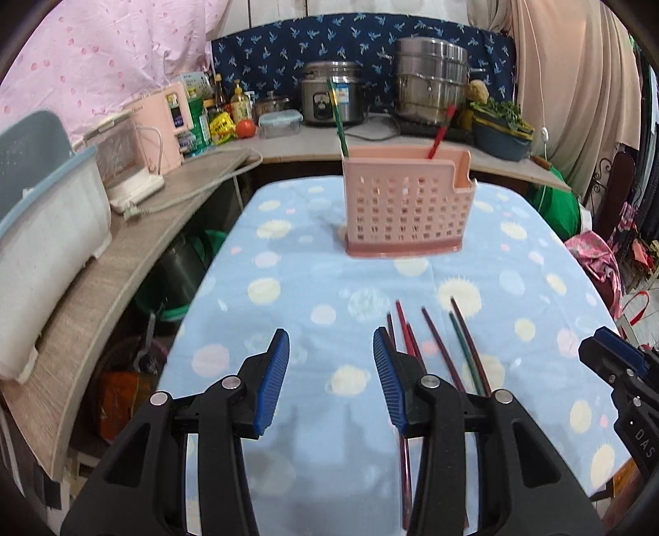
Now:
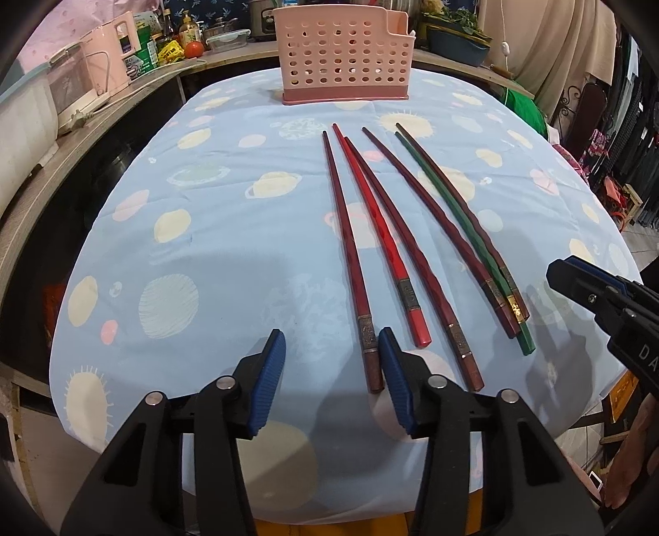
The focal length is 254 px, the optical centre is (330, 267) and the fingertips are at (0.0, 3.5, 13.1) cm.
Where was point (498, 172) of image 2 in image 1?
[528, 349]
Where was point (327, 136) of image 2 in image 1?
[392, 321]
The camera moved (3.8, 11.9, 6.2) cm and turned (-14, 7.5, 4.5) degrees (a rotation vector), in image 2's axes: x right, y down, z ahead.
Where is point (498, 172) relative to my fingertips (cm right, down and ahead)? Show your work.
In image 1: (528, 349)
Lens distortion: too large to triangulate
Estimated depth ~ 20.8 cm
Right of the camera ~ 17.5 cm
Down from the camera ~ -9.8 cm
From the fingertips = (right, down, depth) - fingertips = (17.5, -9.8, 20.8) - (0.0, 3.5, 13.1) = (17.5, -13.3, 7.7) cm
Is that point where the fingertips would close? no
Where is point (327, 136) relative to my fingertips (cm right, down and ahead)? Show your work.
In image 1: (392, 321)
Lens distortion: too large to triangulate
Estimated depth ~ 23.4 cm
Right of the camera ~ -0.3 cm
Down from the camera ~ -13.3 cm
From the fingertips = (right, down, depth) - fingertips = (-0.3, -13.3, 23.4) - (0.0, 3.5, 13.1) = (-0.3, -16.8, 10.3) cm
Is that point where the fingertips would close? no
